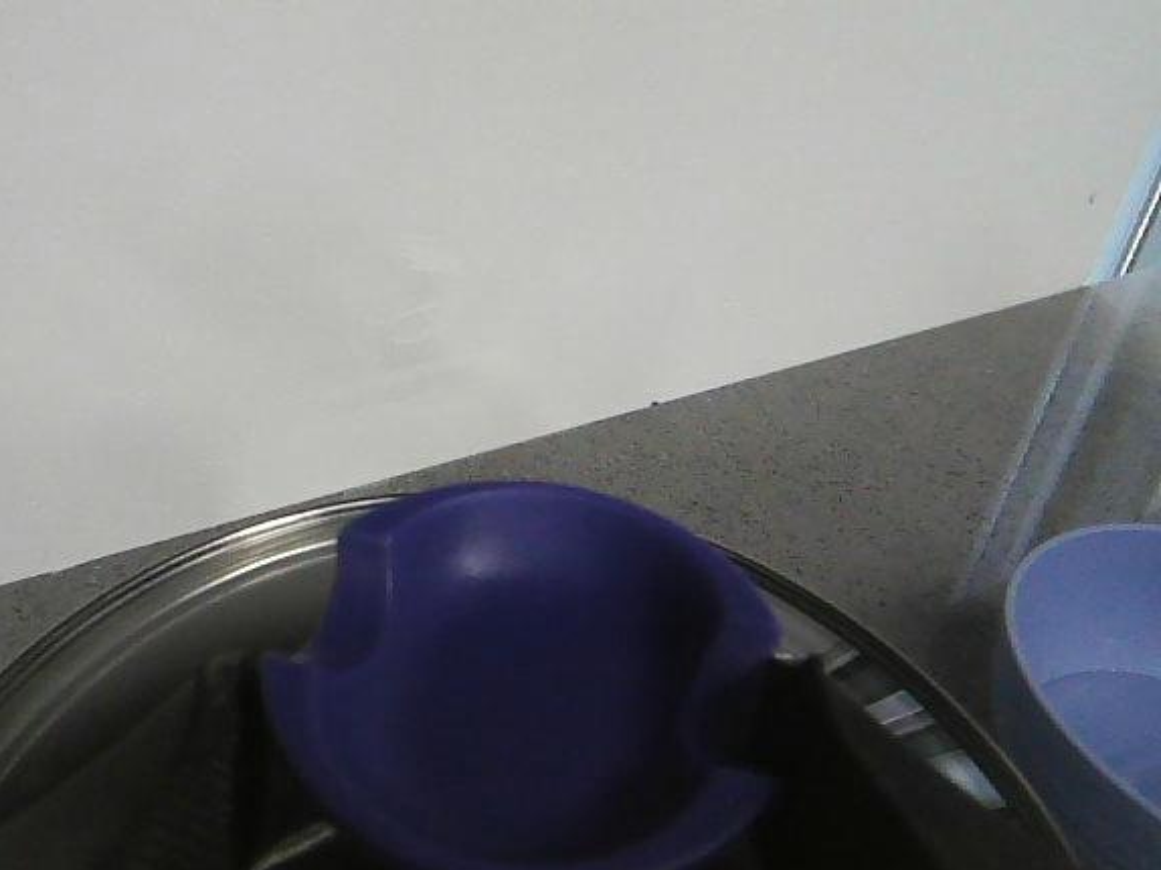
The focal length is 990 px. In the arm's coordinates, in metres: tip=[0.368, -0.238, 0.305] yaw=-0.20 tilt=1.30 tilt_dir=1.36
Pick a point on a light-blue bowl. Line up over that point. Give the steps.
Light-blue bowl: pixel (1077, 678)
Going straight down, the gripper lands at: (511, 729)
Offset right in the image ≈ 0.209 m
Offset up in the image ≈ 0.160 m
Image right, in the arm's axes = (cos(yaw), sin(yaw)) = (cos(-0.20), sin(-0.20)) = (0.980, -0.199)
Image up, in the arm's axes = (-sin(yaw), cos(yaw)) = (0.199, 0.980)
Move = offset right × image right + offset up × image up = 0.209 × (0.980, -0.199) + 0.160 × (0.199, 0.980) = (0.237, 0.115) m
Target = tip + move = (0.368, -0.238) + (0.237, 0.115) = (0.605, -0.123) m
Length of the move = √(0.237² + 0.115²) = 0.263 m
Lined up to begin with (within 0.02 m)? 0.263 ≥ 0.02, so no
